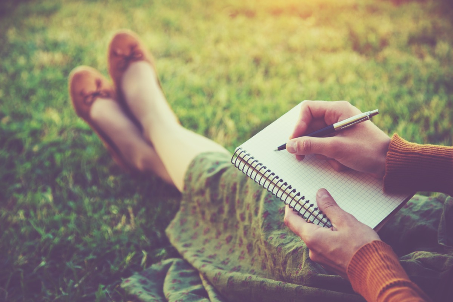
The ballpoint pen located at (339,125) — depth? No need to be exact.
Depth: 22 in.
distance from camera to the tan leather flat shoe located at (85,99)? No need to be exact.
It's roughly 38 in from the lens.
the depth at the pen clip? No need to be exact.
Its depth is about 22 in.
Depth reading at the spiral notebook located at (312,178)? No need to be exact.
About 23 in from the camera.
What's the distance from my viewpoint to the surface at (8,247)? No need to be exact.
Roughly 30 in from the viewpoint.
